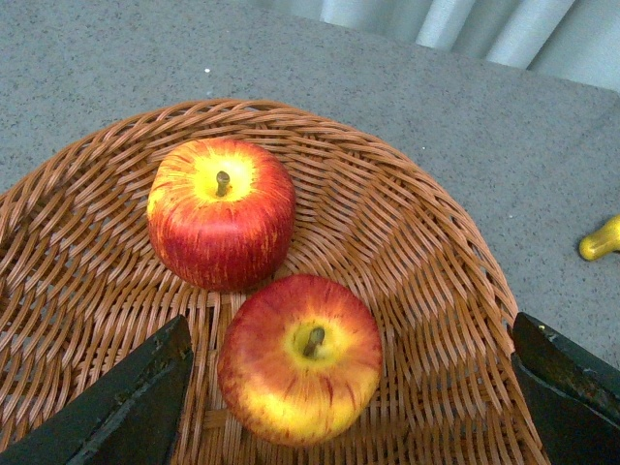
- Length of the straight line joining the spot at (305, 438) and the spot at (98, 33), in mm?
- Roughly 365 mm.
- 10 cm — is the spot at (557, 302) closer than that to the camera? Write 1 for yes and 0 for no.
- 0
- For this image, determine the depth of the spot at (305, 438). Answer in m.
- Maybe 0.135 m.
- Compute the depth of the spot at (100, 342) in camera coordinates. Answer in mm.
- 196 mm, roughly.
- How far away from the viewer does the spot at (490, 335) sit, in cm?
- Maybe 17.5 cm.
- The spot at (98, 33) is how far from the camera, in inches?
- That's 13.0 in.
